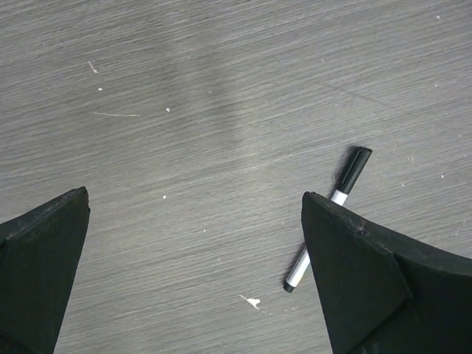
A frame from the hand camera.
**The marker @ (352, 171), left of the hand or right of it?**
right

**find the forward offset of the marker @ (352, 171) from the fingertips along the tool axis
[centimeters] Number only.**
9.8

